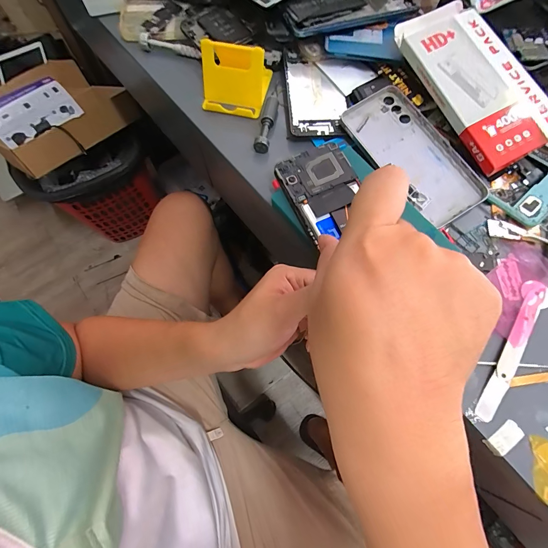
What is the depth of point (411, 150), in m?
0.316
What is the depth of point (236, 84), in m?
0.320
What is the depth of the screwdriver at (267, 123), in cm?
34.9
